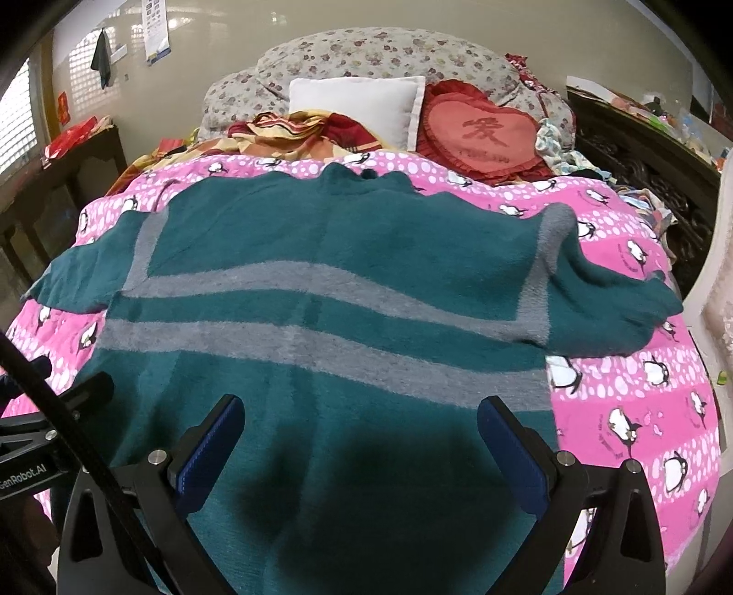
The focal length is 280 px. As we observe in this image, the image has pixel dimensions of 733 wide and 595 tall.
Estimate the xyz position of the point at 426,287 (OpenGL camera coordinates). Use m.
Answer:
(0.053, 0.023, -0.224)

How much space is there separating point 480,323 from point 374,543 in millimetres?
170

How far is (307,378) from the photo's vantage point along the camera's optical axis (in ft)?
0.603

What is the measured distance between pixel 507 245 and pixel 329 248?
157mm

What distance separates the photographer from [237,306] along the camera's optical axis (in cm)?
21.4

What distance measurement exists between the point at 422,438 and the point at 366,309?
0.102m

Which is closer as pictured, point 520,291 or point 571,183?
point 520,291

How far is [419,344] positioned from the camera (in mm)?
197

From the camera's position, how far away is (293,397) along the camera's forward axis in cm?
17.6

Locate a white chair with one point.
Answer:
(715, 275)

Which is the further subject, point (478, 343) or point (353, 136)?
point (353, 136)

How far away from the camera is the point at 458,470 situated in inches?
5.77

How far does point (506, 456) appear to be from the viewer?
0.263ft

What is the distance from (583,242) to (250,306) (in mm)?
455

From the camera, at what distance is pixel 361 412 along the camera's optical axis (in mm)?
170

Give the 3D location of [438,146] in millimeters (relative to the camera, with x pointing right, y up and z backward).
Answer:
(211, 465, -652)

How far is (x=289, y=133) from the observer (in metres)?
0.592
